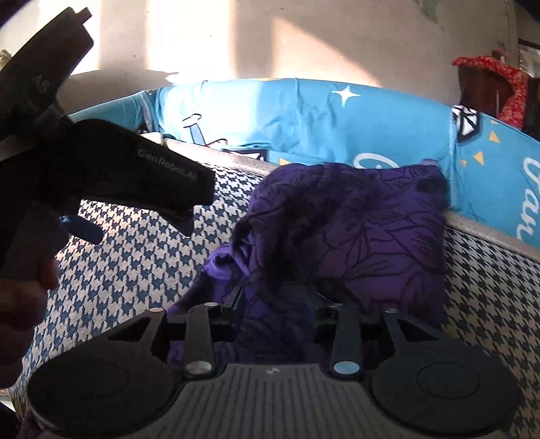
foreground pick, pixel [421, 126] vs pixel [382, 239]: pixel [382, 239]
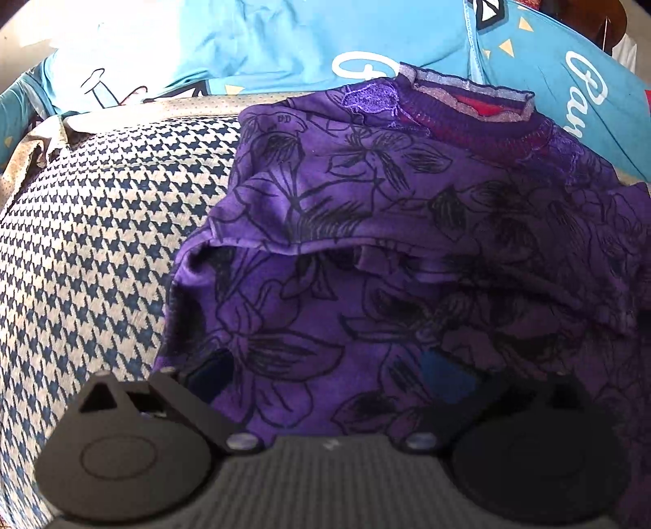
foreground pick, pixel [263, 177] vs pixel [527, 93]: pixel [263, 177]
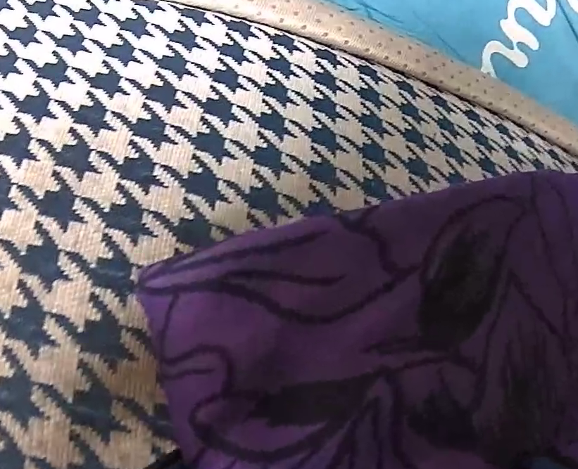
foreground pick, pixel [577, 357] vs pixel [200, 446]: pixel [200, 446]
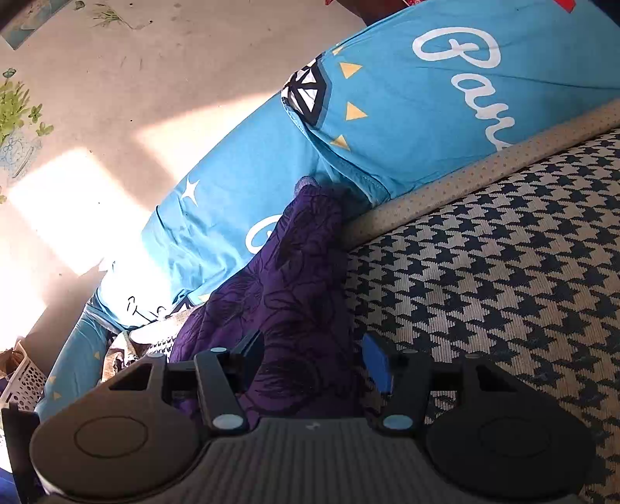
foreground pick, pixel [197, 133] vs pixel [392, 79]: pixel [392, 79]
